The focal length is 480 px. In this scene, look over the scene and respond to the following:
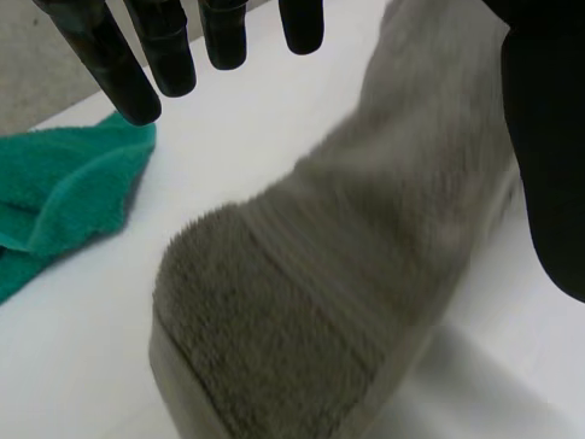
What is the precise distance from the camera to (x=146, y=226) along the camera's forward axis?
0.311m

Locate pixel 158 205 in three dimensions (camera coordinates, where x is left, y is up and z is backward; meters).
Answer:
(0.090, 0.009, -0.324)

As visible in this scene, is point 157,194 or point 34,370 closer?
point 34,370

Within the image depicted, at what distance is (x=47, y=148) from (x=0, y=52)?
34.0 centimetres

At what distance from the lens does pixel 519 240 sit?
0.222m

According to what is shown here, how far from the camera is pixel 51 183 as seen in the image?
0.306m

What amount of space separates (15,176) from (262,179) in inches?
6.12

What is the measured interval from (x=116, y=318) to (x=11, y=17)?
0.480 m

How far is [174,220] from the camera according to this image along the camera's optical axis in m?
0.307

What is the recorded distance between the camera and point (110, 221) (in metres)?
0.307

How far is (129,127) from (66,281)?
6.76 inches

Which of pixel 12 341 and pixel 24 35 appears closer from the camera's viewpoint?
pixel 12 341

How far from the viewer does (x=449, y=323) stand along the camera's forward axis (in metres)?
0.202

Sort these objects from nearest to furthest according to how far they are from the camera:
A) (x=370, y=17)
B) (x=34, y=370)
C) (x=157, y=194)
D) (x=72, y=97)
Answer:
(x=34, y=370) < (x=157, y=194) < (x=370, y=17) < (x=72, y=97)

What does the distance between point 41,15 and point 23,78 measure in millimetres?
80

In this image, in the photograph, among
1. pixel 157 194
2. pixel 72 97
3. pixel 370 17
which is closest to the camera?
pixel 157 194

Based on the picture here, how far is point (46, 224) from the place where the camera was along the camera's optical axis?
0.961 ft

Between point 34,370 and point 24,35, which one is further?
point 24,35

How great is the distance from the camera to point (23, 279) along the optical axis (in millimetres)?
301

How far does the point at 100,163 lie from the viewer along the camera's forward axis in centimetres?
32.3

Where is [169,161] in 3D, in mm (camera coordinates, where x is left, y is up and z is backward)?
(94, 45, -369)

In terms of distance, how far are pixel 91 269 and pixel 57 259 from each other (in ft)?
0.111

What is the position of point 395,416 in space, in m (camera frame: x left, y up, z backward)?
(-0.040, -0.076, -0.178)
